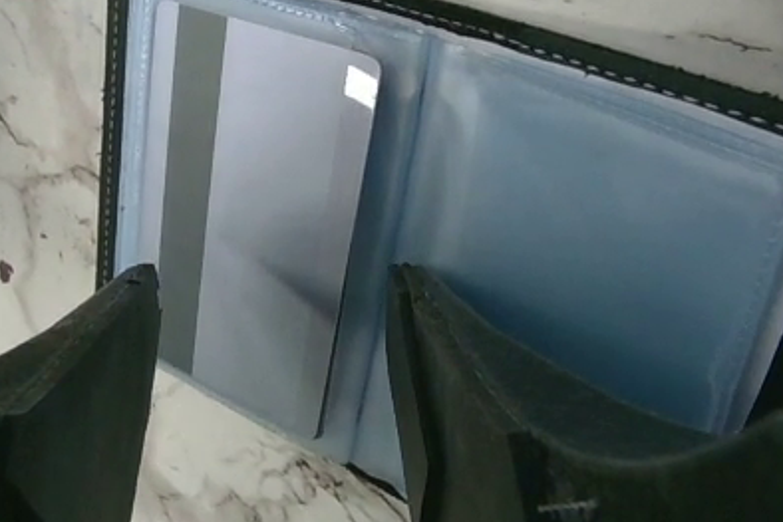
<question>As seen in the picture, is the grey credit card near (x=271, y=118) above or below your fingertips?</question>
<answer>Above</answer>
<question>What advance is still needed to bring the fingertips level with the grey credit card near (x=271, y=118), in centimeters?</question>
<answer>2.7</answer>
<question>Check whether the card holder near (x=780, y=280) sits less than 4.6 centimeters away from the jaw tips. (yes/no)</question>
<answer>No</answer>
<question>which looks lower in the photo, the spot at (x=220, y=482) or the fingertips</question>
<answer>The spot at (x=220, y=482)</answer>
